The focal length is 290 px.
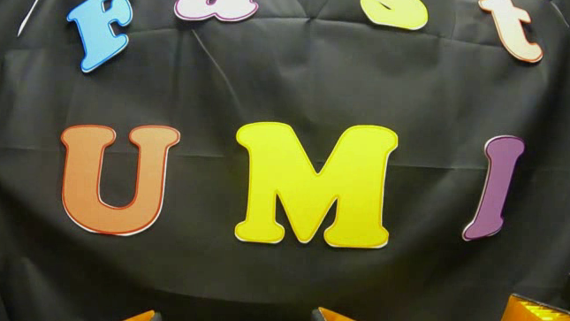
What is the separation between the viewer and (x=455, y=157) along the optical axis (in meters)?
0.452

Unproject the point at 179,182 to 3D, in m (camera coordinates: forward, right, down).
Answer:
(0.459, -0.180, 0.041)

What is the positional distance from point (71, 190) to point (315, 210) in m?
0.460

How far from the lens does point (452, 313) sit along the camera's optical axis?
1.591 ft

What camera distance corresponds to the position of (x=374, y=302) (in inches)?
18.94

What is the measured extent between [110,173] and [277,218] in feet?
1.041

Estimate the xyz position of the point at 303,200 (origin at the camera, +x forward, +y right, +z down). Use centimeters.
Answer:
(45.6, 3.1, 7.3)

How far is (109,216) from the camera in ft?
1.425

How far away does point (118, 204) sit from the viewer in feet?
1.452

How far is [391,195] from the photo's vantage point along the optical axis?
46.3 cm

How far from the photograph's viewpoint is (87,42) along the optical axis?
1.509 ft

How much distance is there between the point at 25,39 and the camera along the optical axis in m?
0.427

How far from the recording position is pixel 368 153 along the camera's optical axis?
1.511 ft

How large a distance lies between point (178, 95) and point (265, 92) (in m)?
0.157

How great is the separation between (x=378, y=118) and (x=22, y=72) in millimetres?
783

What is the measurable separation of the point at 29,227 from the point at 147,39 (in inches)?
20.33

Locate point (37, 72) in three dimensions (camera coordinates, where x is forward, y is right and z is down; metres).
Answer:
(0.437, -0.548, -0.262)

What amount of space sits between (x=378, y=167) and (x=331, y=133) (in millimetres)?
102
